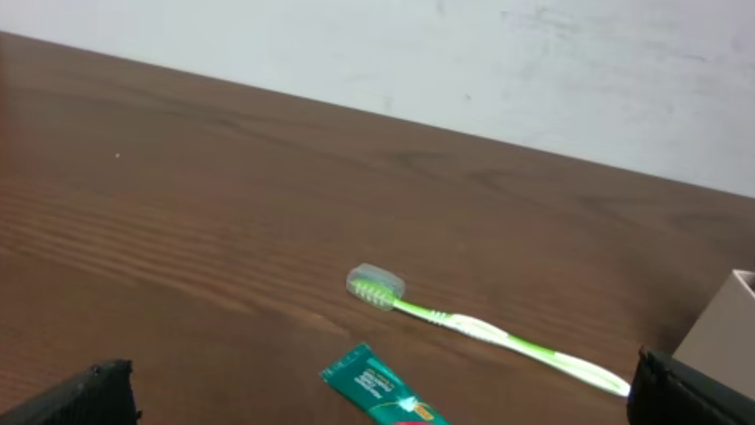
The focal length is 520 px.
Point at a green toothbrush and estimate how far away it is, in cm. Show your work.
Location: (374, 284)
Edges: (348, 274), (619, 395)
Span in the image = √((619 - 348)² + (395 - 274)²) = 297 px
True span ≈ 18.7 cm
Depth = focal length · true span / span in the image = 520 · 18.7 / 297 = 32.7 cm
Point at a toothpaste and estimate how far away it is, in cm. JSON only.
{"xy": [359, 376], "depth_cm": 29.0}
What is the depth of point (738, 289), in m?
0.280
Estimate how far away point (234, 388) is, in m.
0.280
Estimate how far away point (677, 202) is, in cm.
56.3
